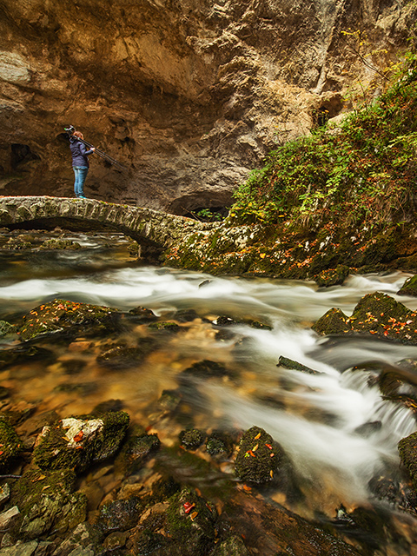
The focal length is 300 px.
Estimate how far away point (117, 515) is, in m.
1.539
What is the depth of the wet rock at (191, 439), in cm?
207.2
